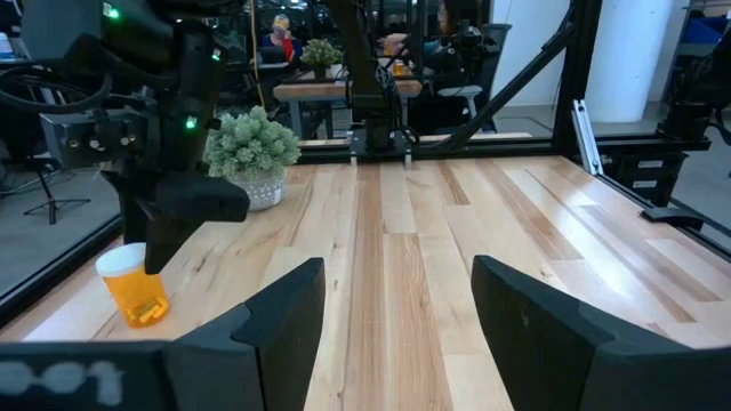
[INFO] depth at the spot at pixel (660, 242): 17 inches
[INFO] the spot at pixel (133, 223) depth: 13 inches
[INFO] the spot at pixel (500, 347) depth estimate: 3 inches
[INFO] the spot at pixel (500, 347) distance from the spot at pixel (599, 105): 163 inches
[INFO] the spot at pixel (270, 365) or the spot at pixel (599, 105) in front: The spot at pixel (270, 365)
[INFO] the spot at pixel (367, 172) distance from viewpoint: 27 inches
[INFO] line length the spot at pixel (715, 162) to the spot at pixel (367, 172): 146 inches
